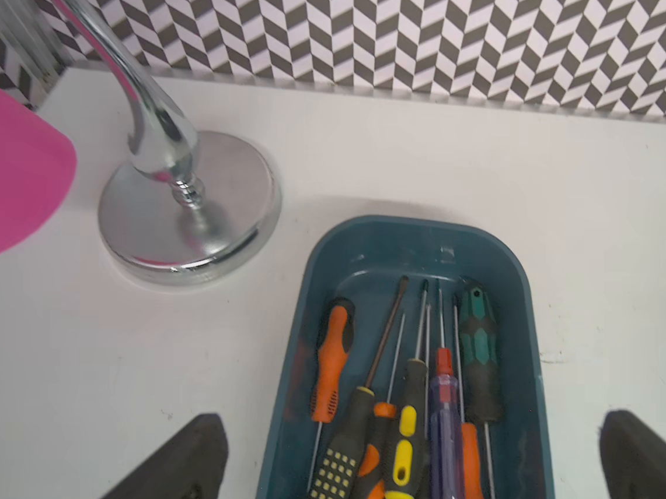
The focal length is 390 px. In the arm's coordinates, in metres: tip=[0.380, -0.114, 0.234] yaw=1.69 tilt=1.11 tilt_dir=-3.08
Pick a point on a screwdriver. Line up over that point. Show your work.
Screwdriver: at (478, 319)
Going straight down, the gripper lands at: (354, 473)
Error right in the picture: about 0.094 m
Error up in the picture: about 0.096 m
Picture right, in the arm's axes = (cos(yaw), sin(yaw)) = (cos(1.69), sin(1.69)) = (-0.119, 0.993)
Picture up, in the arm's axes = (-sin(yaw), cos(yaw)) = (-0.993, -0.119)
Move = error right * picture right + error up * picture up = 0.094 * (-0.119, 0.993) + 0.096 * (-0.993, -0.119) = (-0.107, 0.082) m
Target = tip + move = (0.380, -0.114) + (-0.107, 0.082) = (0.273, -0.032) m
Length of the move = sqrt((-0.107)^2 + 0.082^2) = 0.135 m
Lined up already (within 0.02 m)? 0.135 >= 0.02, so no
